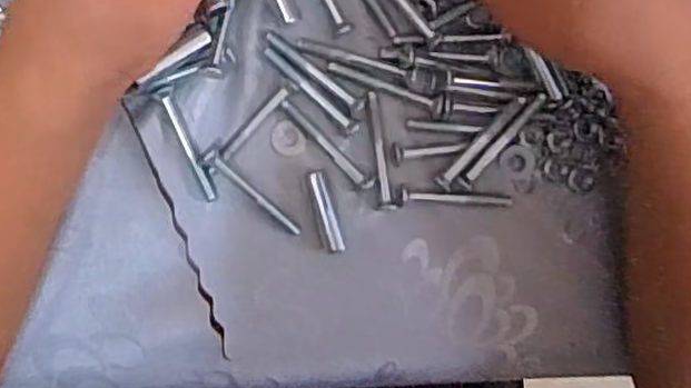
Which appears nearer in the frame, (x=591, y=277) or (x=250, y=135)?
(x=250, y=135)

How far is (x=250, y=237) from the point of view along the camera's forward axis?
0.353 meters

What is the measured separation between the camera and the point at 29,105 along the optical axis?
0.252 m

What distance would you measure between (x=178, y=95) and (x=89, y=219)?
0.226 feet

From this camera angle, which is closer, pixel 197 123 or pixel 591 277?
pixel 197 123

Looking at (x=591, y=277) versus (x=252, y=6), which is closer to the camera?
(x=252, y=6)

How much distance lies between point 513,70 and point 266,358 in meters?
0.181

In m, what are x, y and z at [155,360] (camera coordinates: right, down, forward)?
(-0.089, 0.078, 0.349)

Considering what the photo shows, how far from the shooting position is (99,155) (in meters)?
0.337

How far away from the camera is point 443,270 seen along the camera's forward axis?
14.56 inches

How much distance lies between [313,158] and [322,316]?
7.6 cm

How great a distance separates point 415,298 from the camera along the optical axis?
37.0 cm

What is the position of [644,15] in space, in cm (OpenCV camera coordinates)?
(11.1, -6.6, 28.6)

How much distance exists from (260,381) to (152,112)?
137 millimetres

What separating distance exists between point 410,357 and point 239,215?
0.109m

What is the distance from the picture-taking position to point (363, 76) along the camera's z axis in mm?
354

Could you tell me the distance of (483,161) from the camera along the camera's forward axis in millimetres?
360

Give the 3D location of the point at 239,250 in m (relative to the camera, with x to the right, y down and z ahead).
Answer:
(-0.050, 0.027, 0.352)

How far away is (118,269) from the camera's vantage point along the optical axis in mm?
342

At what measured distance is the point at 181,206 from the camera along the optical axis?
0.345 meters
